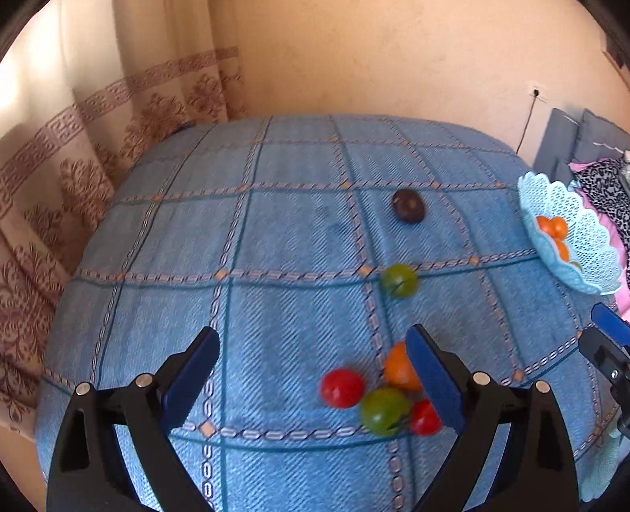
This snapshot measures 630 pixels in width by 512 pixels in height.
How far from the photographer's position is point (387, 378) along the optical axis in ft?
0.48

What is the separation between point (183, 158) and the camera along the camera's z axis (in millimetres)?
349

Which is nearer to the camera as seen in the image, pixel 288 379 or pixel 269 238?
pixel 288 379

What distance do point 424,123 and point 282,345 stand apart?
54.0cm

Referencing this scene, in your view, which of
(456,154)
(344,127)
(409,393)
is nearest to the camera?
(409,393)

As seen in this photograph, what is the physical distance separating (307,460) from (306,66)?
1173mm

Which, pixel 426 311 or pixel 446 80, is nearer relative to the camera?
pixel 426 311

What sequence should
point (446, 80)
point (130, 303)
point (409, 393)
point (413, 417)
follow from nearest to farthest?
point (413, 417) < point (409, 393) < point (130, 303) < point (446, 80)

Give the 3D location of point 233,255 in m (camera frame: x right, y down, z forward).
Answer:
(-0.077, -0.001, 0.224)

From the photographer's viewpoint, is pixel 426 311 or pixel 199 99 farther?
pixel 199 99

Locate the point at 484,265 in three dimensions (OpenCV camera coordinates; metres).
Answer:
(0.181, 0.009, 0.219)

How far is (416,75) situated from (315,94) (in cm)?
47.3

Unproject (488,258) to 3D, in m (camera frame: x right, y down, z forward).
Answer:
(0.193, 0.002, 0.224)

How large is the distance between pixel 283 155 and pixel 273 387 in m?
0.30

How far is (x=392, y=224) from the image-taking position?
0.26 metres

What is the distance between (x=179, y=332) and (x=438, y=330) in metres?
0.21

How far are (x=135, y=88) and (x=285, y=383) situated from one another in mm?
640

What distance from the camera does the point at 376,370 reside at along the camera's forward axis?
0.16 meters

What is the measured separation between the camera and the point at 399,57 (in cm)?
76.2

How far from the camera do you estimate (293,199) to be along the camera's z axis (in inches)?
10.94

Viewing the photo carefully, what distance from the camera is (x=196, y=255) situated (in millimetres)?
225

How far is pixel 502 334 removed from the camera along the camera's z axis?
0.17 m

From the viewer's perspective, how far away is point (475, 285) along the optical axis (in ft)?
0.67
